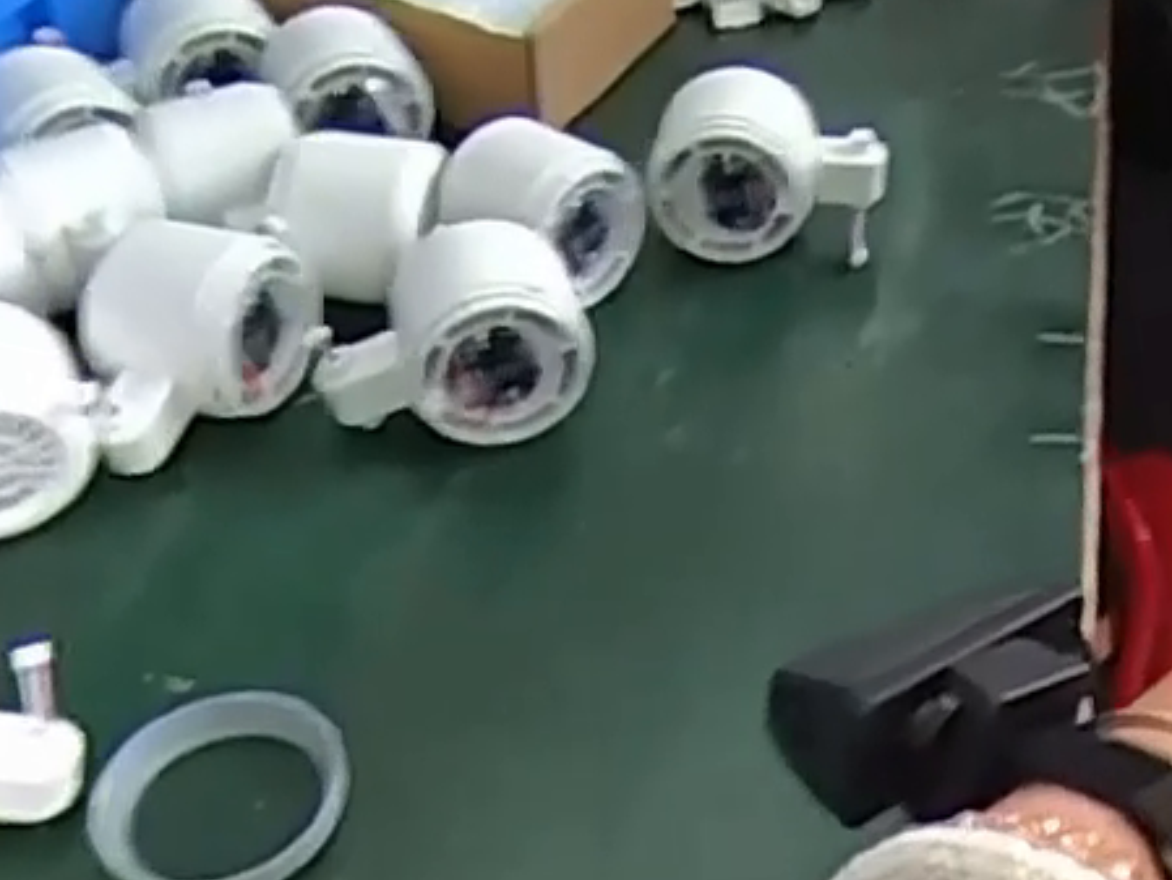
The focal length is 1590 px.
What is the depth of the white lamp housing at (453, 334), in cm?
51.5
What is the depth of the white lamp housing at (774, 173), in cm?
58.9
